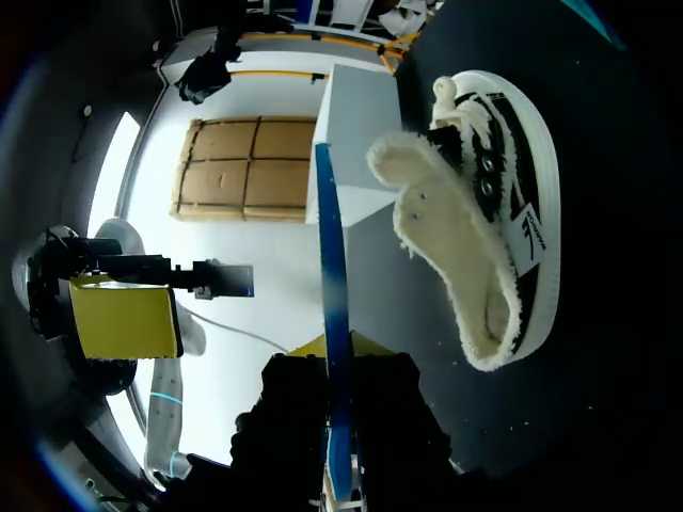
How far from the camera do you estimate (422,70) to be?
0.913ft

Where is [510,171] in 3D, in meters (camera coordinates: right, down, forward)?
(0.101, -0.049, 0.101)

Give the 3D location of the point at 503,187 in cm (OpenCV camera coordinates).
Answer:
(8.9, -3.7, 9.8)

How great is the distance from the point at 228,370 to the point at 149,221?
1318 millimetres

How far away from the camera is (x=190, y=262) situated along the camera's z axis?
1.375m

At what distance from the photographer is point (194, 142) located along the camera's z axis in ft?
4.360

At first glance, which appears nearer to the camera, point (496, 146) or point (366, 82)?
point (496, 146)

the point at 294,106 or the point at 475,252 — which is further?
the point at 294,106

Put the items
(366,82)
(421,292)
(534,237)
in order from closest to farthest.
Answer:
(534,237), (421,292), (366,82)

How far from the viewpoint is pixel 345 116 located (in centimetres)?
34.6

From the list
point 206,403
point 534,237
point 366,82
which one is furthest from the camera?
point 206,403

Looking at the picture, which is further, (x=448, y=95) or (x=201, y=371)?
(x=201, y=371)

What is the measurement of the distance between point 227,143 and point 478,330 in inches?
70.11

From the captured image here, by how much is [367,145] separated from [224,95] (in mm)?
1997

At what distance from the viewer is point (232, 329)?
1.345 m

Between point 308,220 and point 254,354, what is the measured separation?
1202mm

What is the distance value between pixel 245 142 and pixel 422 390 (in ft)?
5.633

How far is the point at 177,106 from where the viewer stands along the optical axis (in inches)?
55.05

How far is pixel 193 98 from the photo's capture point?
101.9 centimetres

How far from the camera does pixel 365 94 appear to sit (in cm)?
35.8

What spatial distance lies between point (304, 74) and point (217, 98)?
0.996 metres

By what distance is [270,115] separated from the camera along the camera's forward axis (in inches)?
57.53

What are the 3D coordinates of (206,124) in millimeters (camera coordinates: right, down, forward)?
(-1085, -1033, 1354)
